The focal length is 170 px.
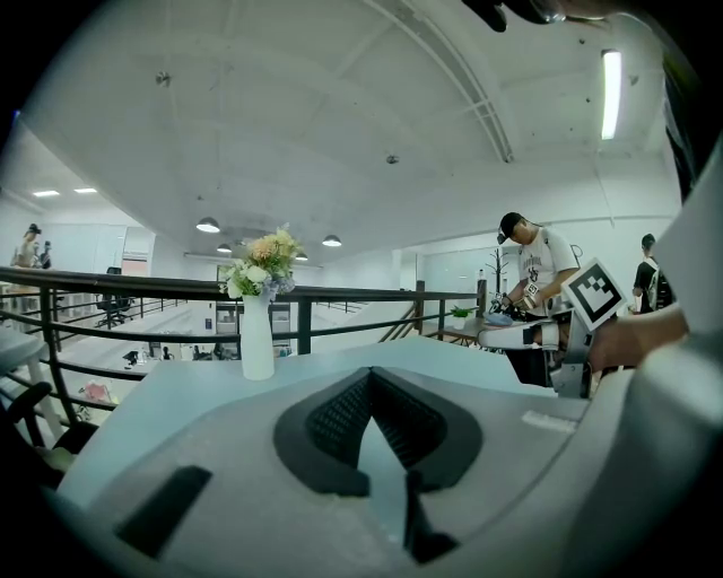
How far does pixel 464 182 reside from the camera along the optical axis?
9.549ft

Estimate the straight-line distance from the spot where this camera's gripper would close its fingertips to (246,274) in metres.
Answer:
0.389

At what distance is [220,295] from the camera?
0.552m

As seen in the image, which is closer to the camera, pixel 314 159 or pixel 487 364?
pixel 487 364

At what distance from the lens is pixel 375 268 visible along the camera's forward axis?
505.9cm

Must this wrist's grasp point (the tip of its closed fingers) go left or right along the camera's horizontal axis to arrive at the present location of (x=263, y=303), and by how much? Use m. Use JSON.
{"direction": "left", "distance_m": 0.289}

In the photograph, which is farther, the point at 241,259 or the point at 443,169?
the point at 443,169

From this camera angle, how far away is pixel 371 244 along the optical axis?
4.827 metres

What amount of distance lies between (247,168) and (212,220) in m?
1.364

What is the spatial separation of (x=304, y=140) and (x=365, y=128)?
1.099m

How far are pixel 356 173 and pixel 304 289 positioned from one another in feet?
11.926

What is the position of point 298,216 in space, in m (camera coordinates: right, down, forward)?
(-2.227, -2.265, 5.096)

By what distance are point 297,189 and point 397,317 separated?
390.0 cm

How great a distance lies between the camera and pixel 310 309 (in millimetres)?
826

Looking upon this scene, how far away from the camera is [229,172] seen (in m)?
2.714

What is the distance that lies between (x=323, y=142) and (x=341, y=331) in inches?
130.06

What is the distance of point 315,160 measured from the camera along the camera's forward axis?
2937 mm

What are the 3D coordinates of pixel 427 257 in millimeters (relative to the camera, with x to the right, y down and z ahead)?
(2087, -964, 5685)

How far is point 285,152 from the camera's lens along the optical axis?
2607 millimetres

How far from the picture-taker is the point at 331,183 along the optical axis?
370.8 cm

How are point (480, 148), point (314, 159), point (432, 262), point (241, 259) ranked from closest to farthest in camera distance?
point (241, 259)
point (480, 148)
point (314, 159)
point (432, 262)

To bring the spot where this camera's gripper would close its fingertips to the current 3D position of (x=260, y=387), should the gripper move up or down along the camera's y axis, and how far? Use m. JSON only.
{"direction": "down", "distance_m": 0.211}

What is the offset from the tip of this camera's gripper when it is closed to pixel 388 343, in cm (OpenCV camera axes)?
(9.7, 24.3, 72.8)

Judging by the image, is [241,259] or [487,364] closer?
[241,259]

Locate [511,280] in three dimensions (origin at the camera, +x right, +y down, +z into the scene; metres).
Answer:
(4.312, -0.153, 4.226)

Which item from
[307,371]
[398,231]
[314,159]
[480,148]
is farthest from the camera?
[398,231]

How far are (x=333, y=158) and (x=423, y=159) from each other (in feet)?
5.861
